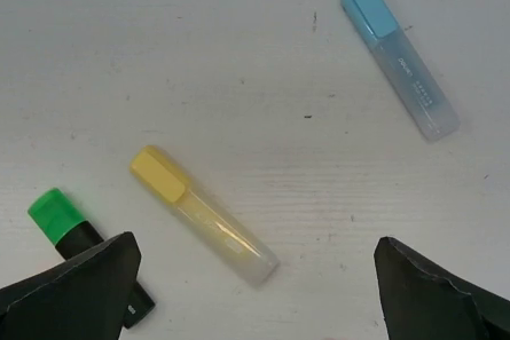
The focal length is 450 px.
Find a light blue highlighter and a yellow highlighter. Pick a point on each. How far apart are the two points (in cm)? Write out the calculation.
Light blue highlighter: pixel (409, 77), depth ~ 28.5 cm
Yellow highlighter: pixel (244, 253), depth ~ 27.9 cm
Gap in the image plane ~ 15.3 cm
Depth gap = 28.5 - 27.9 = 0.6 cm
Distance = sqrt(gap in the image plane**2 + depth gap**2) = sqrt(15.3**2 + 0.6**2) = 15.3 cm
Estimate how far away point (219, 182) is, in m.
0.300
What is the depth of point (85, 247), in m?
0.288
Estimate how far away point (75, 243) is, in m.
0.289
